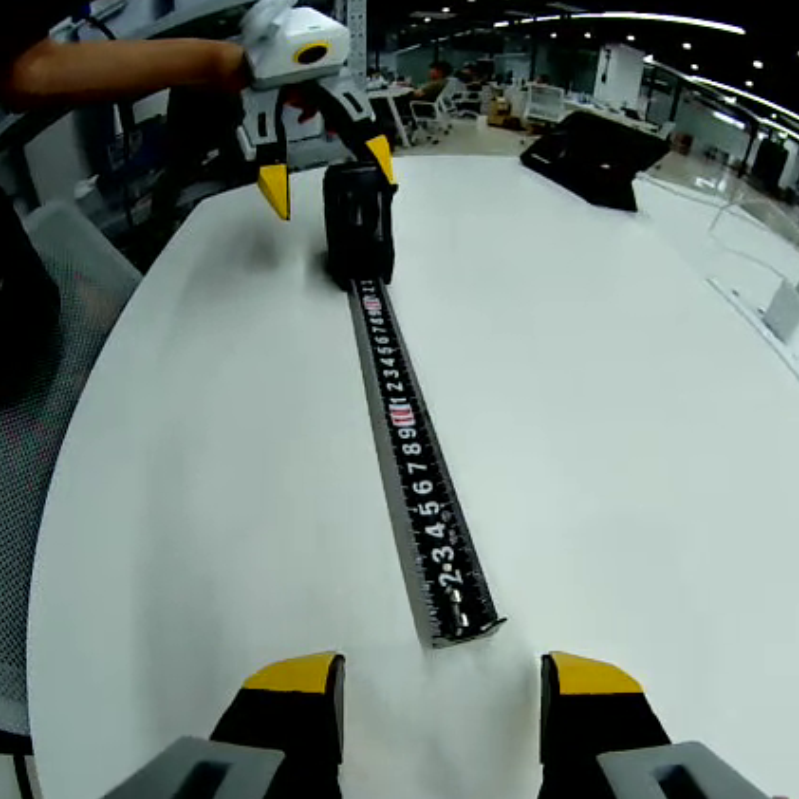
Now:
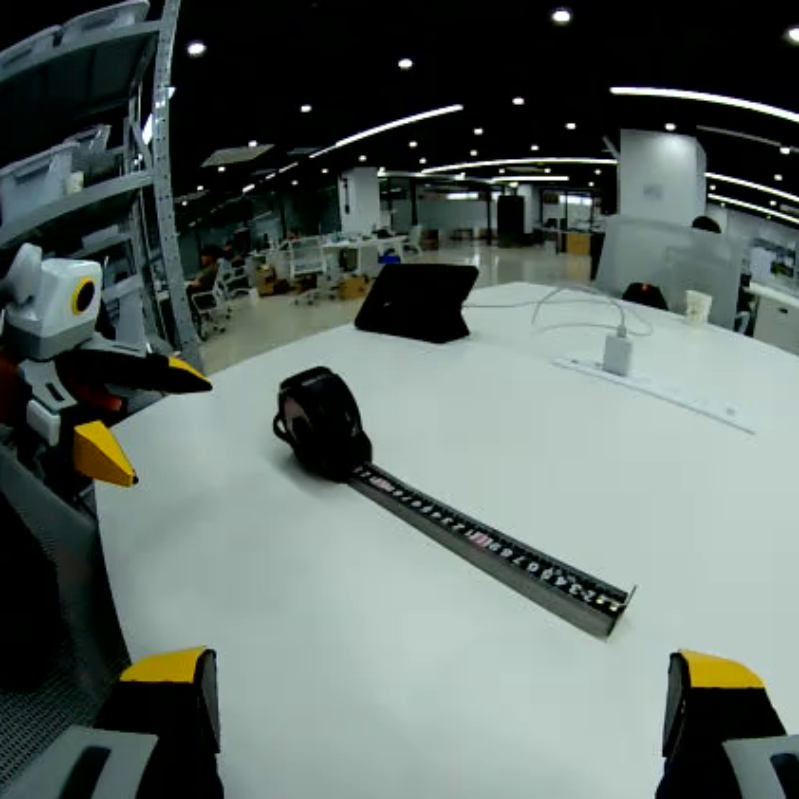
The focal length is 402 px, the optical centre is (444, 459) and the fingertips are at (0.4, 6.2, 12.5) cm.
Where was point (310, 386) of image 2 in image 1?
[354, 174]
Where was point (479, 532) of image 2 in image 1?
[409, 405]
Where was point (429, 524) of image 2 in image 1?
[372, 368]
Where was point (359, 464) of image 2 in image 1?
[372, 277]
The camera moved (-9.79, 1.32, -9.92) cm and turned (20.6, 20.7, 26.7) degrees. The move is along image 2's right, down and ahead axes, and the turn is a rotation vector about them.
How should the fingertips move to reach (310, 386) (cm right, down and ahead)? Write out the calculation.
Match in image 1: (354, 174)
Lens distortion: too large to triangulate
Estimated depth ≈ 30.3 cm
Right of the camera ≈ -10.6 cm
Down from the camera ≈ -5.8 cm
Offset = (right, down, depth) − fingertips = (-10.6, -5.8, 30.3) − (0.4, 6.2, 12.5) = (-11.0, -12.0, 17.8) cm
Between the fingers? no
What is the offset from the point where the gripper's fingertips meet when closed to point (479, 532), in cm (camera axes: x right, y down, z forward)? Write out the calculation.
Match in image 1: (409, 405)
Lens distortion: small
Corrected for the turn = (409, 405) rotated by (-20.6, -20.7, -26.7) degrees = (264, 612)
Parallax in x = 264 − 479 = -215 px
Pixels from centre = 264 − 444 = -180 px
Depth = (focal length × move right − pixels from centre × move ahead) / parallax = (402 × (-9.79) − (-180) × (-9.92)) / (-215) = (-3935.58 − 1785.6) / (-215) = -5721.18 / (-215) = 26.6 cm
Right of the camera = (x − centre x) × depth / focal length = (479 − 444) × 26.6 / 402 = 2.3 cm
Down from the camera = (y − centre y) × depth / focal length = (532 − 459) × 26.6 / 402 = 4.8 cm
Offset = (right, down, depth) − fingertips = (2.3, 4.8, 26.6) − (0.4, 6.2, 12.5) = (1.9, -1.4, 14.1) cm
Between the fingers? no
